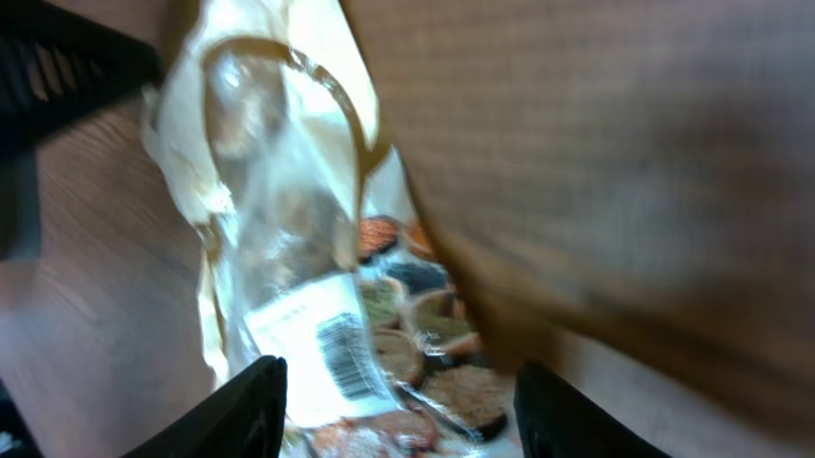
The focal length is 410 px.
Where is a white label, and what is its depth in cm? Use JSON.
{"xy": [307, 328], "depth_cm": 14.8}
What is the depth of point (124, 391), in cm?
30.7
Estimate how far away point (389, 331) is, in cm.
13.0
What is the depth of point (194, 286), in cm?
22.6
